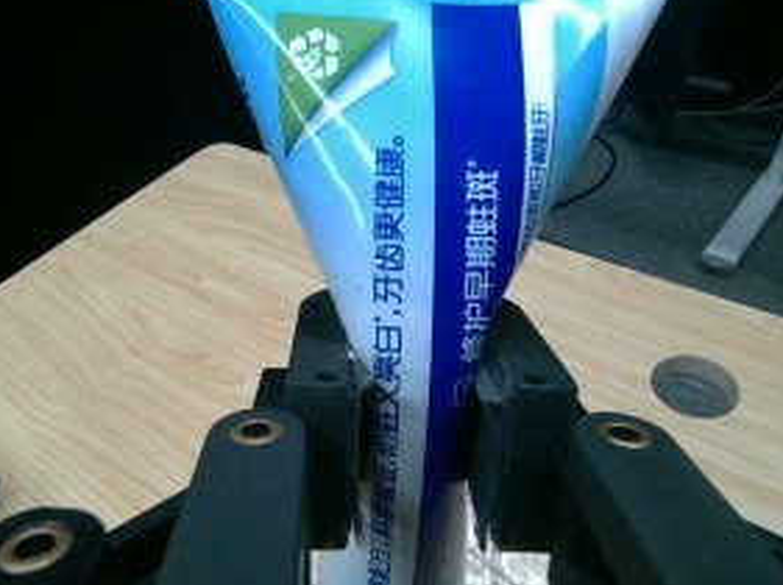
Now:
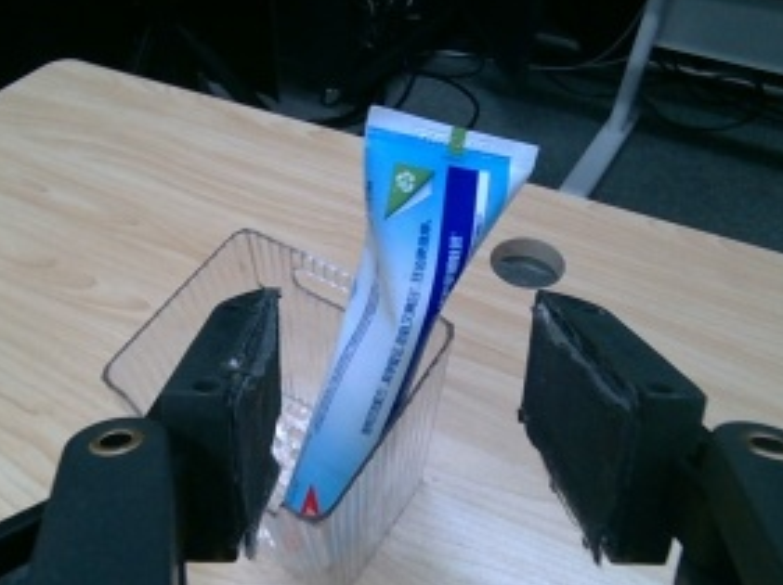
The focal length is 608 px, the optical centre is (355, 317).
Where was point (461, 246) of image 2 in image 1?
moved
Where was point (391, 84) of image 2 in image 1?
hidden
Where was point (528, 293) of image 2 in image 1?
[694, 424]
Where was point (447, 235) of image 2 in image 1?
moved
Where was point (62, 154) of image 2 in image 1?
[216, 241]
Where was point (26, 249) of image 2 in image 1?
[182, 339]
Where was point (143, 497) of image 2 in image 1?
on the gripper
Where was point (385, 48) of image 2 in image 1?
hidden
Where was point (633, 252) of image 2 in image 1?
out of view
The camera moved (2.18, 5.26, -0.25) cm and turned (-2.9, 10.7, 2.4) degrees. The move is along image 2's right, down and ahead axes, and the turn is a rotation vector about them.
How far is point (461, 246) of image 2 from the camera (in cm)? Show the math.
Match in image 1: it moved, so can't triangulate
Depth ~ 18.6 cm
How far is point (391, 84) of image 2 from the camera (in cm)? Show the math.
Match in image 1: hidden, so can't triangulate
Depth ~ 182.1 cm
